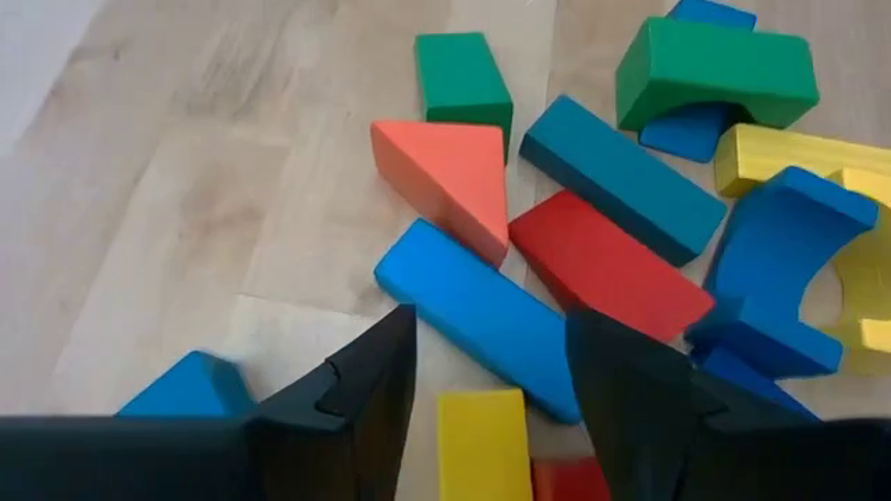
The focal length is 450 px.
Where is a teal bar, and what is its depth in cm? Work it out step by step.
Pixel: (623, 176)
Edge pixels: (537, 119), (708, 241)
Apparent size = sqrt((708 - 537)^2 + (241 - 119)^2) = 210 px
Actual size ≈ 7.2 cm
Depth = focal length * actual size / apparent size = 450 * 7.2 / 210 = 15.4 cm
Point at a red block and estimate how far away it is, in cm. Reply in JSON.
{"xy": [610, 267], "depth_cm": 14.3}
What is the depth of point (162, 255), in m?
0.149
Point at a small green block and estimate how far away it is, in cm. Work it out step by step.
Pixel: (467, 80)
Edge pixels: (424, 104), (508, 92)
Apparent size = sqrt((508 - 424)^2 + (104 - 92)^2) = 85 px
Actual size ≈ 3.0 cm
Depth = focal length * actual size / apparent size = 450 * 3.0 / 85 = 15.9 cm
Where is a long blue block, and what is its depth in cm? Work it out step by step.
Pixel: (479, 319)
Edge pixels: (468, 355), (518, 287)
Apparent size = sqrt((518 - 468)^2 + (355 - 287)^2) = 84 px
Actual size ≈ 2.6 cm
Depth = focal length * actual size / apparent size = 450 * 2.6 / 84 = 13.9 cm
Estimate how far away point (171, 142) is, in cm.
16.4
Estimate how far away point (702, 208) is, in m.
0.154
